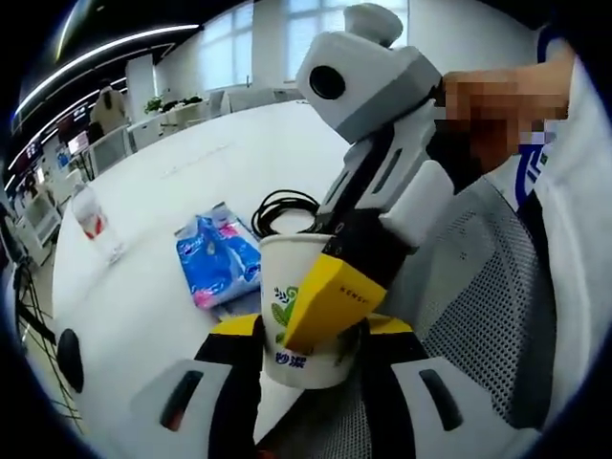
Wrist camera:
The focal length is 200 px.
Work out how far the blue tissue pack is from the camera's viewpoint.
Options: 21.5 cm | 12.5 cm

21.5 cm

